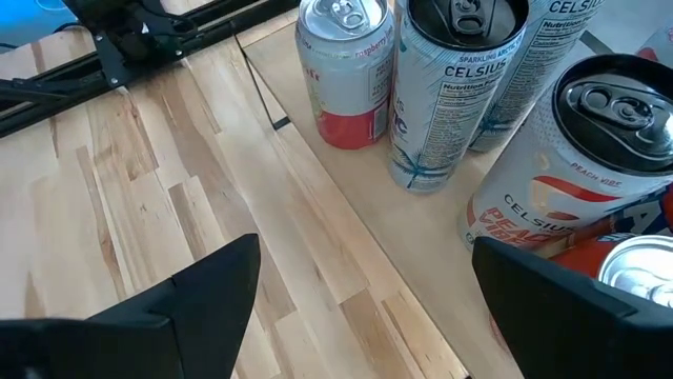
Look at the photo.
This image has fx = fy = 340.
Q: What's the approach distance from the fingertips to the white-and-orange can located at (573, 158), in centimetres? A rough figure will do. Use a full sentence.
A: The white-and-orange can located at (573, 158) lies ahead of the gripper tips, along the gripper axis, by 3cm.
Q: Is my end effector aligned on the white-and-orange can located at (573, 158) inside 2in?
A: No
